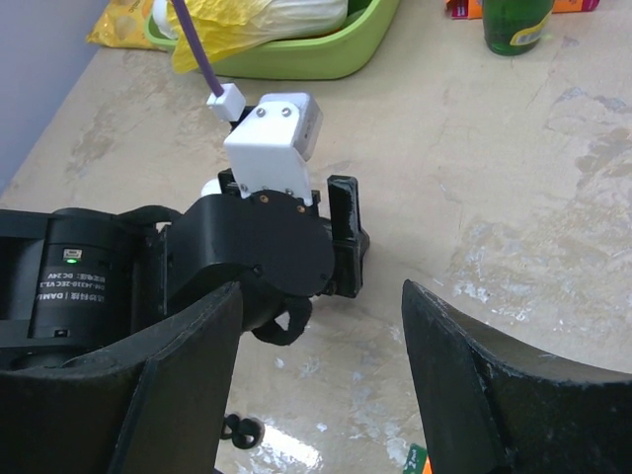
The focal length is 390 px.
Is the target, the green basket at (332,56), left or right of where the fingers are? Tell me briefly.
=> From what I can see, right.
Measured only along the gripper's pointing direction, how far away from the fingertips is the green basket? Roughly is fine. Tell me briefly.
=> Looks like 36 cm.
